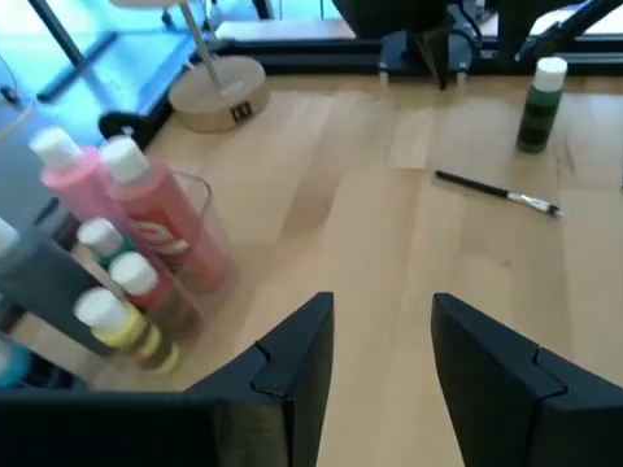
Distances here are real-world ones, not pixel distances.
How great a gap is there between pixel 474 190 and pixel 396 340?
7.56 inches

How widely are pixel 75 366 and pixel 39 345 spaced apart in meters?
0.05

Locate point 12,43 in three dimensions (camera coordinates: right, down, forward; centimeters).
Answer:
(-211.1, -134.7, 312.6)

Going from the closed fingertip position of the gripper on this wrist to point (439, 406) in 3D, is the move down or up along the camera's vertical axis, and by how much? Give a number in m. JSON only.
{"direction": "down", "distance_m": 0.113}

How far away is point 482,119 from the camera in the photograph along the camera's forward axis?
0.51 meters

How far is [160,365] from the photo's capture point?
0.38 metres

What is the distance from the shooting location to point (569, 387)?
0.06 m

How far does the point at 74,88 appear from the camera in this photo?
101.37 inches

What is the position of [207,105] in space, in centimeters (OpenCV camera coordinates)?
(-14.0, -17.3, 57.9)

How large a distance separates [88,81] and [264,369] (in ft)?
9.88

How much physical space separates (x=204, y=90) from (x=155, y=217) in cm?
32.8

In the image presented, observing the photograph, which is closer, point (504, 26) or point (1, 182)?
point (504, 26)

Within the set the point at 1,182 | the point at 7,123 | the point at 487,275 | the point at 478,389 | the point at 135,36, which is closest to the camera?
the point at 478,389

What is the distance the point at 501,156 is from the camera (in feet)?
1.52

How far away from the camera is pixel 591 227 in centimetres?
38.2

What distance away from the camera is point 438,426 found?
0.31 m

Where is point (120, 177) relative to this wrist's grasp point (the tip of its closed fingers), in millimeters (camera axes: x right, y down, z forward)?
(-158, -62, 211)

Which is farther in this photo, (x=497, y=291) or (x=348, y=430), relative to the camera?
(x=497, y=291)

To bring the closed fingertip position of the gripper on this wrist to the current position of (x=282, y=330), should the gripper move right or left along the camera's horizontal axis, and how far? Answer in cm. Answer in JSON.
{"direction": "left", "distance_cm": 2.4}

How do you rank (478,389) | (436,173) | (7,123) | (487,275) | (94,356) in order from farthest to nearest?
1. (7,123)
2. (436,173)
3. (94,356)
4. (487,275)
5. (478,389)

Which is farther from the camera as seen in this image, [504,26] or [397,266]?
[397,266]

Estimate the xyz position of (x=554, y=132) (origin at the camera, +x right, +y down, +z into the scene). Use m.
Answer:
(0.283, -0.117, 0.468)

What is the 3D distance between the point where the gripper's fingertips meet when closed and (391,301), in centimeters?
27.8

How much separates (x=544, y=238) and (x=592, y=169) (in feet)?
0.37

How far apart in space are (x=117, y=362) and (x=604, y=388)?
41.6 centimetres

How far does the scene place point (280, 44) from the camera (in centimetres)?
67.6

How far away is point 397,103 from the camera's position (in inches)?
21.96
